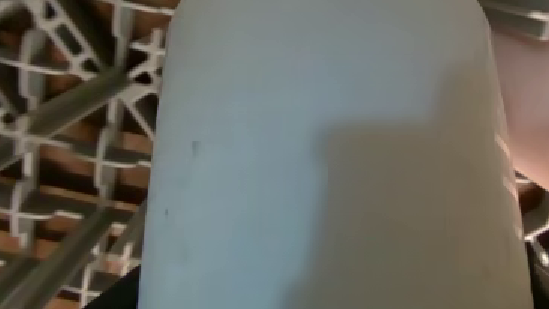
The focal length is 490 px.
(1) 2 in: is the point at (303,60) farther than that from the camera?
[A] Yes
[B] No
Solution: [A]
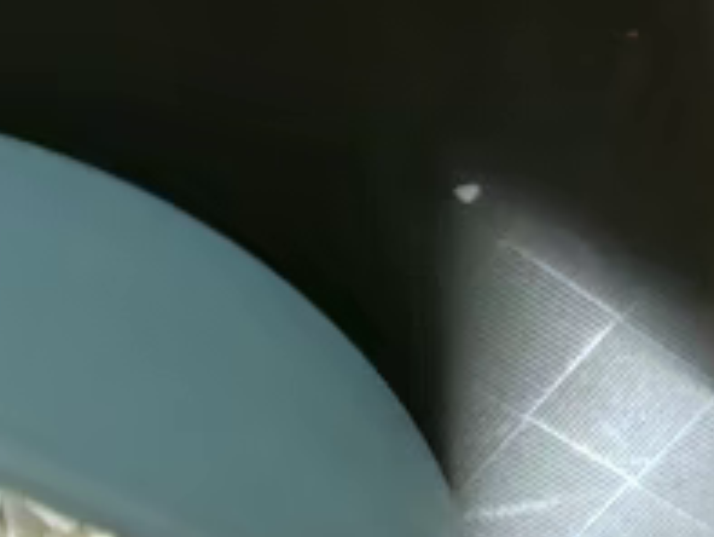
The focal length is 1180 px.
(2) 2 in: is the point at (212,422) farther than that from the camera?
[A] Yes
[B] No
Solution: [A]
